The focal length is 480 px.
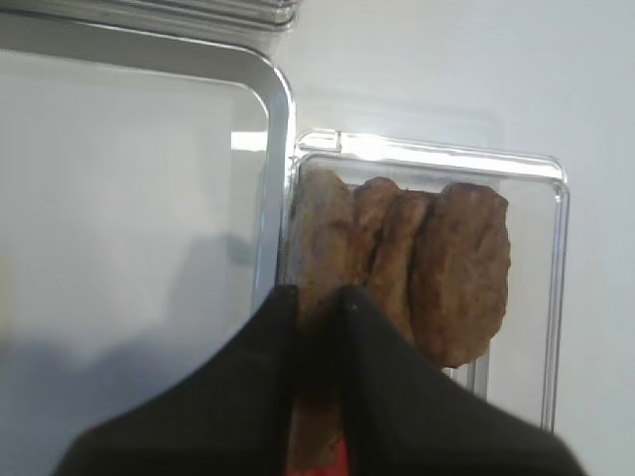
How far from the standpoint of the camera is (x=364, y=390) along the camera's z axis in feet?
0.238

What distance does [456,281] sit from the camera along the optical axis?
20.7 cm

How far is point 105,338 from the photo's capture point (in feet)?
0.769

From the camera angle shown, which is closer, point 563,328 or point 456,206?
point 456,206

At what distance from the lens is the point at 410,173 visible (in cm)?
21.8

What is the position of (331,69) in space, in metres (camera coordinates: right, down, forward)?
(0.006, -0.082, 0.259)

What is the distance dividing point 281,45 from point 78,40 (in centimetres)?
9.5

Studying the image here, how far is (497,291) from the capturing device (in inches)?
9.84

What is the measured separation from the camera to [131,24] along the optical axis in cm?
21.0

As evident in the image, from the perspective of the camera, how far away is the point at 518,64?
0.928ft

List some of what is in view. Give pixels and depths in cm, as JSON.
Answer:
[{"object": "patty", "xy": [322, 229], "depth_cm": 12.4}]

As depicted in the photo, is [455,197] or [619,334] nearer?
[455,197]

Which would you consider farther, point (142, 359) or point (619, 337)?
point (619, 337)

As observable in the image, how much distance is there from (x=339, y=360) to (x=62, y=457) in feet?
0.631

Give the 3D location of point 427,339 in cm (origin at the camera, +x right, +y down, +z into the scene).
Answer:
(4.5, 4.9, 20.4)

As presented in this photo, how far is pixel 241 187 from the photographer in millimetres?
248

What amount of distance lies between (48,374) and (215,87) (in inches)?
6.26

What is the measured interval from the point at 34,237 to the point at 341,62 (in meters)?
0.175
